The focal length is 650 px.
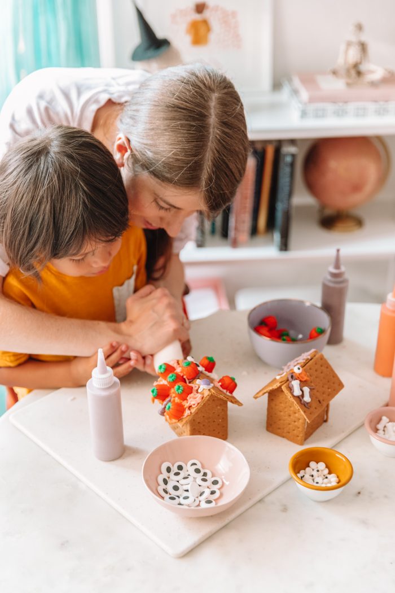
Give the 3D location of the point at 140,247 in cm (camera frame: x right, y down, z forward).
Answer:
(-12, -10, 134)

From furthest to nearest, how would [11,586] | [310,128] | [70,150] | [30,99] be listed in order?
[310,128] → [30,99] → [70,150] → [11,586]

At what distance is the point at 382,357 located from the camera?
3.97 ft

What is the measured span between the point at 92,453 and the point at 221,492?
0.23m

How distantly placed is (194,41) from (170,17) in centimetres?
10

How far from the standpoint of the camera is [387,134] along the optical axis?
6.70ft

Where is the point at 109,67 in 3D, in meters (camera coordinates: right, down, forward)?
(-0.26, -0.69, 1.95)

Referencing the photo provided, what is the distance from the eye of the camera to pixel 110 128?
1204 millimetres

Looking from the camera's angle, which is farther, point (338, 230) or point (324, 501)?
point (338, 230)

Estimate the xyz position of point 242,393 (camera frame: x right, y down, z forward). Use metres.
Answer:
(0.08, 0.18, 1.17)

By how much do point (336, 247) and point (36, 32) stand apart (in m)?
1.07

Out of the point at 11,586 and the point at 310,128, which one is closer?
the point at 11,586

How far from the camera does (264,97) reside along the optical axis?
6.65ft

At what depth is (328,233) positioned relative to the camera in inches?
82.7

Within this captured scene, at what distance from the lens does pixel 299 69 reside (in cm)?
207

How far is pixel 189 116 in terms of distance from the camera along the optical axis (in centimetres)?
102

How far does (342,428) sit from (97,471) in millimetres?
406

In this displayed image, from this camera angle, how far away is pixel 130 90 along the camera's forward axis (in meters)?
1.24

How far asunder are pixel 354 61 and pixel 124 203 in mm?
1085

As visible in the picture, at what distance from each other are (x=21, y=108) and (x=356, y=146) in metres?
1.12

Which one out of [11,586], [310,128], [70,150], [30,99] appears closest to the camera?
[11,586]

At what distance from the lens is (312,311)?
1.29 m

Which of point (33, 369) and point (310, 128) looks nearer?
point (33, 369)
